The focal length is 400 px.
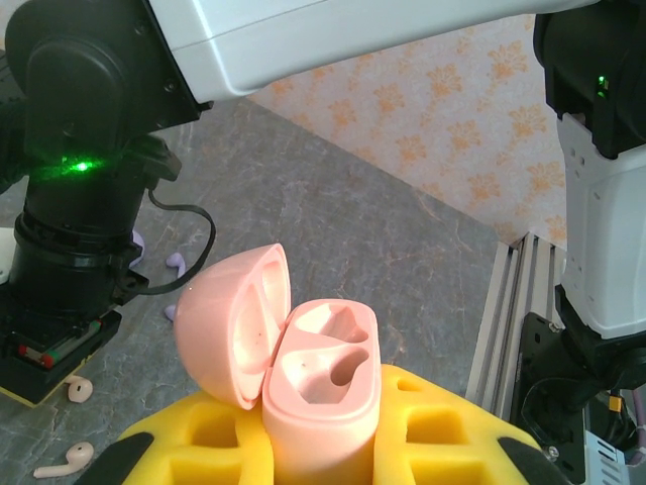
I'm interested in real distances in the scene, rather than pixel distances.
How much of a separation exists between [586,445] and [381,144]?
1.739 ft

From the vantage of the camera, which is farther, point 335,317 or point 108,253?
point 108,253

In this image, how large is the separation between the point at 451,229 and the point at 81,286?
0.52 m

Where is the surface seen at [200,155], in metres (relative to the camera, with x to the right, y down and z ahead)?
(-0.168, -0.126, 0.564)

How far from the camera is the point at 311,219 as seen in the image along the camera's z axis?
52.9 centimetres

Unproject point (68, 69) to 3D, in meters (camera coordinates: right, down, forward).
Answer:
(-0.092, -0.064, 0.145)

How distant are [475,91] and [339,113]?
240mm

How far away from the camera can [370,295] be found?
0.46 meters

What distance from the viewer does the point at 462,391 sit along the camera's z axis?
399 mm

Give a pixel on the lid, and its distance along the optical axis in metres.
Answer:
(230,323), 0.061 metres

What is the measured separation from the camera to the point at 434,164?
2.293 feet

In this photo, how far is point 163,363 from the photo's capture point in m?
0.33

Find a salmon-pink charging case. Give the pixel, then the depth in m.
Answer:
[325, 379], 0.075 m

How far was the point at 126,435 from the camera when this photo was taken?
0.06 meters

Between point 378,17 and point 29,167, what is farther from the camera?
point 29,167

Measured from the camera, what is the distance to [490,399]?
1.346ft

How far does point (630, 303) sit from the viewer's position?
0.959 ft

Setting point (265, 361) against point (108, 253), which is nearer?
point (265, 361)

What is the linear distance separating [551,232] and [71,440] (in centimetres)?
70.4
